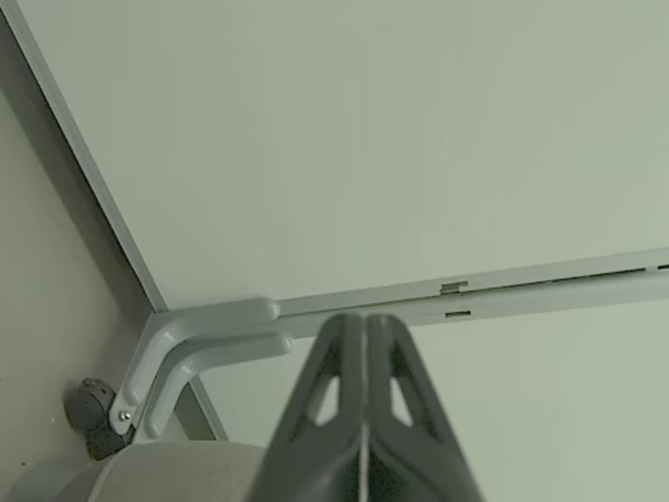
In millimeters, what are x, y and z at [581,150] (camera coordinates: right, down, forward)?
(278, -112, 795)

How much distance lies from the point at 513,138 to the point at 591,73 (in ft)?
0.338

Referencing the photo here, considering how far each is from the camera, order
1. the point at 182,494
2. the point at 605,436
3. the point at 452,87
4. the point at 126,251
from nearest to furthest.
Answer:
1. the point at 182,494
2. the point at 452,87
3. the point at 126,251
4. the point at 605,436

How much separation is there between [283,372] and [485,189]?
1.342ft

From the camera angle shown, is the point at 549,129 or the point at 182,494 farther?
the point at 549,129

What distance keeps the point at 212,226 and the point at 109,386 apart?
0.238 meters

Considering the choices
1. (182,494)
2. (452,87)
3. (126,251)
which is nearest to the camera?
(182,494)

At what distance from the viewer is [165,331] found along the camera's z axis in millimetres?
962

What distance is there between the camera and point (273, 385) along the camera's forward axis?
3.456ft

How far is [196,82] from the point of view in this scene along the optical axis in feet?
2.569

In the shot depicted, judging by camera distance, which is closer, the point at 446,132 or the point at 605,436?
the point at 446,132

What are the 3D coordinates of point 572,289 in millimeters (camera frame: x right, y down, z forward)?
(311, 51, 911)

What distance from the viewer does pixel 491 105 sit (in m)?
0.773

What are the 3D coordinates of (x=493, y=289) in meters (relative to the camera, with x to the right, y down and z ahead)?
(0.210, 0.052, 0.921)

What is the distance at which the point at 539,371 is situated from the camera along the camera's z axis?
99.7 centimetres

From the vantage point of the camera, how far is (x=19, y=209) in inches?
32.09

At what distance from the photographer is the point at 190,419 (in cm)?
105.1

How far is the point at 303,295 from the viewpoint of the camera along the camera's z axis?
948 millimetres

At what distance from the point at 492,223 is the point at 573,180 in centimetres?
10.7

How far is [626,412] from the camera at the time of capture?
1034mm

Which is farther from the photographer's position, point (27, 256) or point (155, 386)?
point (155, 386)

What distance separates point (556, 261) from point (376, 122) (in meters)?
0.295

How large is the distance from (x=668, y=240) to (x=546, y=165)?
191 mm
